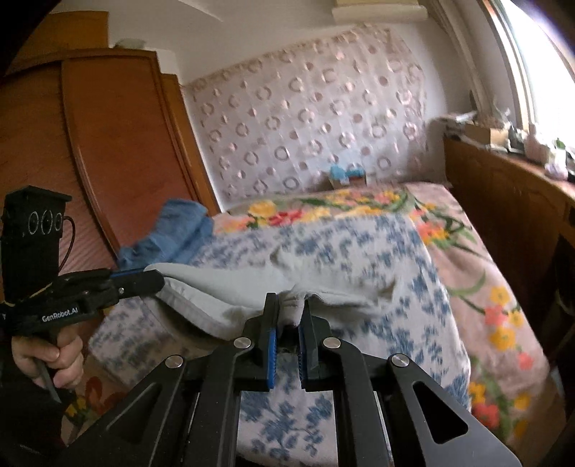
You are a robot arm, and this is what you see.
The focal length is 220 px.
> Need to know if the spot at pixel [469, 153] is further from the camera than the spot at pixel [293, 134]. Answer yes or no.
No
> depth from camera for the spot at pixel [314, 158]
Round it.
1.9 m
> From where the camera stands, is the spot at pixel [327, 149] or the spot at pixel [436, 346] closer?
The spot at pixel [436, 346]
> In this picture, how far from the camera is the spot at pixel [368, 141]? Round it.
1.7 m
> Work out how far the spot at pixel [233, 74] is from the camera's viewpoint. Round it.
1.6 m
